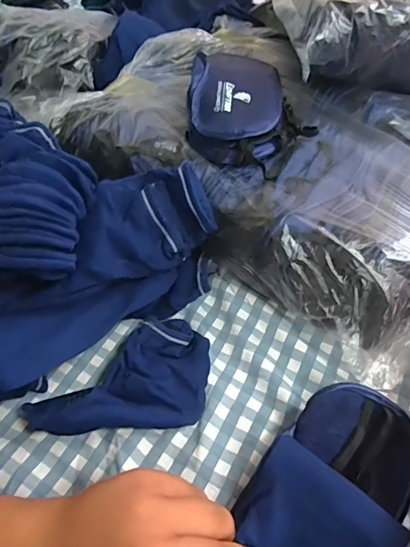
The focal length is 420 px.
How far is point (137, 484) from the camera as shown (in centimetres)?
22.3

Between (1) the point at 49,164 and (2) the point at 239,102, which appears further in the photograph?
(2) the point at 239,102

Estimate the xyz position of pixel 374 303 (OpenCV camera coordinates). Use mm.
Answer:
(131, 23, 327)

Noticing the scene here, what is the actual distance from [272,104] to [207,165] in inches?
3.34

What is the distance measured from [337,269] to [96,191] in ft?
0.711

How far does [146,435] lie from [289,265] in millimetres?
175

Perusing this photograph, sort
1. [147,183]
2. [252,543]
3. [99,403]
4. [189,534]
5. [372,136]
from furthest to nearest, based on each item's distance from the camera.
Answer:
[372,136] > [147,183] > [99,403] > [252,543] > [189,534]

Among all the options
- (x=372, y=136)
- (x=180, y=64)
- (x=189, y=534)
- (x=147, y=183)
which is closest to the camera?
(x=189, y=534)

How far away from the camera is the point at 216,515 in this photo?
0.233m

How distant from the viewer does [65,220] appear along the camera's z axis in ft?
1.020

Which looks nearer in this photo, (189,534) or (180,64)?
(189,534)

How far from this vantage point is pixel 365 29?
406 mm

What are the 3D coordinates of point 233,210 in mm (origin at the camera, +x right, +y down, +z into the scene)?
(25, -55, 369)

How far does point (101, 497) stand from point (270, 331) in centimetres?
20.0

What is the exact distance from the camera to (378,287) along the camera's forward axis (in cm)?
32.2

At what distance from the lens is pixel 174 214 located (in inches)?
15.01

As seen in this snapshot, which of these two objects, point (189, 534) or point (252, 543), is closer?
point (189, 534)

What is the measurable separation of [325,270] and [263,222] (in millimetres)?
63

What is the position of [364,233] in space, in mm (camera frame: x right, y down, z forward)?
(128, -32, 338)

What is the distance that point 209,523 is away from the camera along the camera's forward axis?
22.7 centimetres

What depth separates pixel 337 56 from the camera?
420mm

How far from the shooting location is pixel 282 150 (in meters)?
0.408

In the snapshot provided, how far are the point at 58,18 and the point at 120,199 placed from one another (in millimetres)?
417
